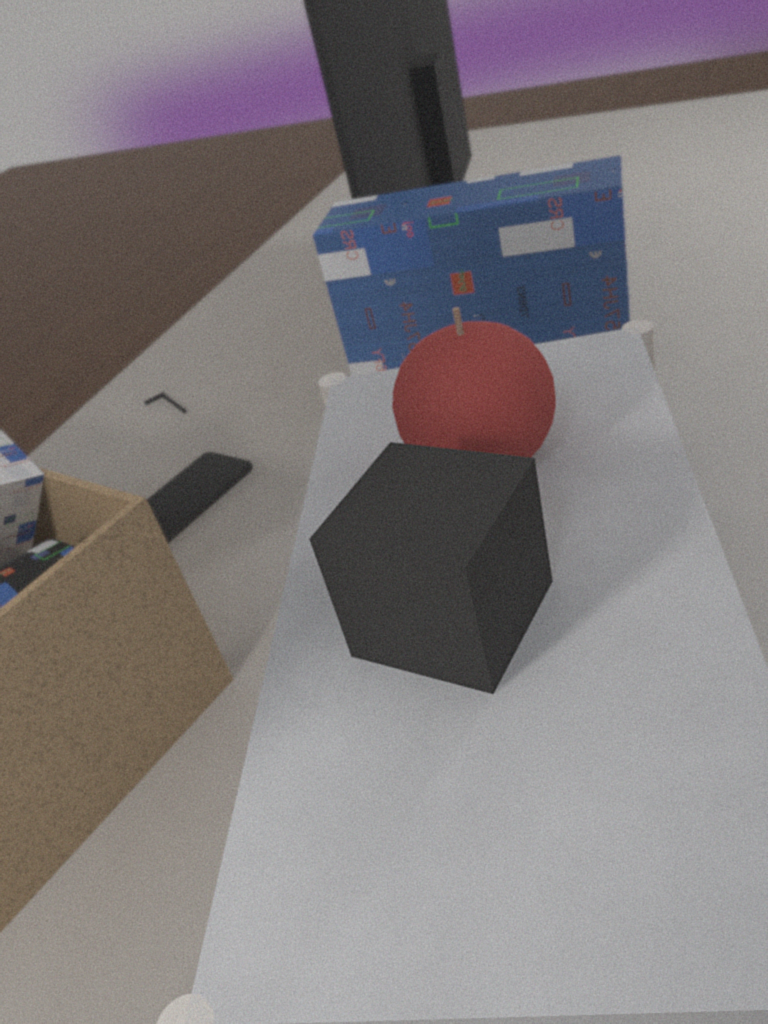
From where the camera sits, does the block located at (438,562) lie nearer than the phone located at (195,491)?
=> yes
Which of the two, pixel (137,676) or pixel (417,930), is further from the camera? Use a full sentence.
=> Checking pixel (137,676) against pixel (417,930), the farther from the camera turns out to be pixel (137,676).
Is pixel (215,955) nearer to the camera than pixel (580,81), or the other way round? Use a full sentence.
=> Of the two, pixel (580,81) and pixel (215,955), the one nearest the camera is pixel (215,955).
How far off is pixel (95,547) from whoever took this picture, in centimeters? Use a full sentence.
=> Relative to the camera, pixel (95,547) sits at a depth of 51.2 centimetres.
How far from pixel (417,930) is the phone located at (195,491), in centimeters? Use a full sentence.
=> A straight line from the phone located at (195,491) to pixel (417,930) would be 67.2 centimetres long.
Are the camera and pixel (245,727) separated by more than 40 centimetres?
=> yes
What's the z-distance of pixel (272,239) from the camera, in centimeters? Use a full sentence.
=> As far as I can tell, pixel (272,239) is 143.0 centimetres from the camera.
